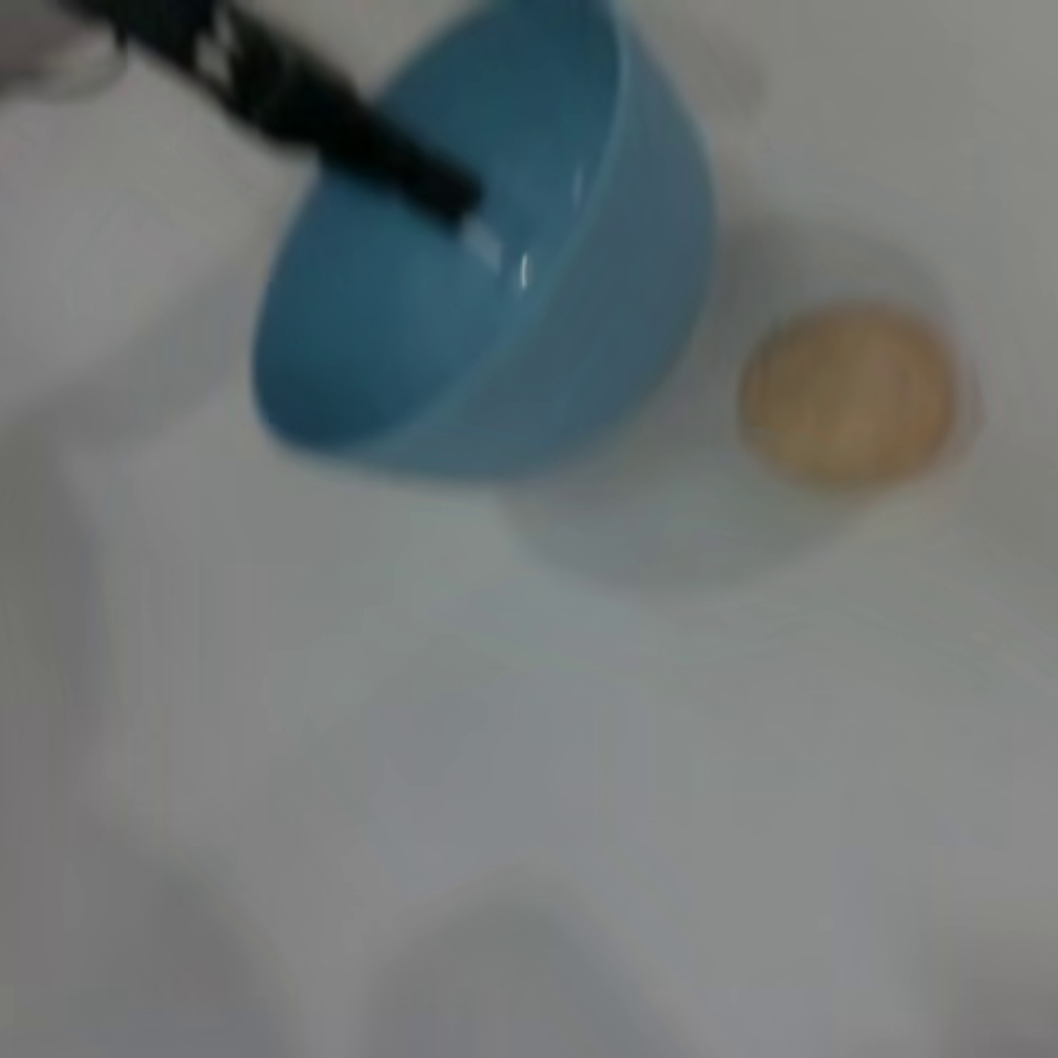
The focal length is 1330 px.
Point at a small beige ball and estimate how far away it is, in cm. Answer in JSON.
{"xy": [851, 386], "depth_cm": 37.6}
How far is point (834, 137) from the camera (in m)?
0.48
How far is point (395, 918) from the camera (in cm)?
37.0
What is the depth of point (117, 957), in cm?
40.3
